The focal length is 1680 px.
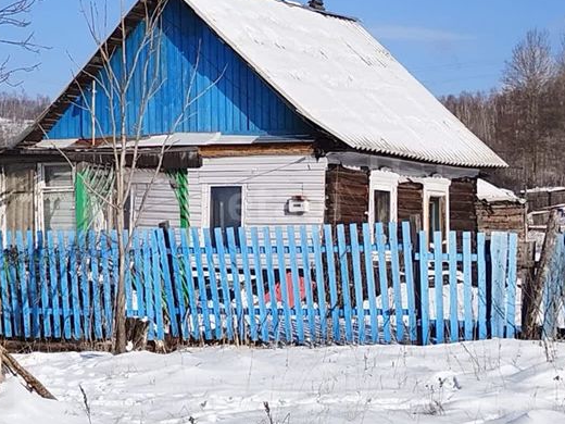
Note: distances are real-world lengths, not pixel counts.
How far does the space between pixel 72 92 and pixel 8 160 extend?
3027 millimetres

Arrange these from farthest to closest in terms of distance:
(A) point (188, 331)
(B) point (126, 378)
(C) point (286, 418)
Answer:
(A) point (188, 331) → (B) point (126, 378) → (C) point (286, 418)

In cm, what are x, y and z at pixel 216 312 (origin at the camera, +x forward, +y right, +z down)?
(1815, -71, 109)

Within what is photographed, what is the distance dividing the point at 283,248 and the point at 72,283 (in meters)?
3.18

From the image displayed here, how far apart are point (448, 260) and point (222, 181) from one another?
12.4m

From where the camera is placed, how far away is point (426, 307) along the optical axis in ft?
54.7

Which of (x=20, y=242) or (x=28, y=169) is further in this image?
(x=28, y=169)

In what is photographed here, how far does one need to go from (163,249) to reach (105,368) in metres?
3.28

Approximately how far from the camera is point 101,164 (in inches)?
1107

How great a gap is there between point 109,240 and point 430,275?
12.2 feet

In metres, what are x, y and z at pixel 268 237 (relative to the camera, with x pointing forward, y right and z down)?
(17.95, -0.15, 0.27)

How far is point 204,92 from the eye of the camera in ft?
95.9

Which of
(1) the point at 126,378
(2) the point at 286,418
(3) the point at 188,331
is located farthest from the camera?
(3) the point at 188,331

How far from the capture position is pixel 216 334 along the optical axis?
1823 cm

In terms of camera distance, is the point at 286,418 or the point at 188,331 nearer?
the point at 286,418

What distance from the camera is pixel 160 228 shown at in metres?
18.8

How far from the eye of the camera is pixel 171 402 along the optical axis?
12552 mm

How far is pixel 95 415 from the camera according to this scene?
11909 mm

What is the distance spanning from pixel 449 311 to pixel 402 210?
15287 millimetres

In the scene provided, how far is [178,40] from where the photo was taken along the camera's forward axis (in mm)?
29809

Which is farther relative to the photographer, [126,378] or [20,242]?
[20,242]

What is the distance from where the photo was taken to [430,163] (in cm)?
3261

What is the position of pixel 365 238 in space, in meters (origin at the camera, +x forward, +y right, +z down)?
(16.88, 0.84, 0.27)
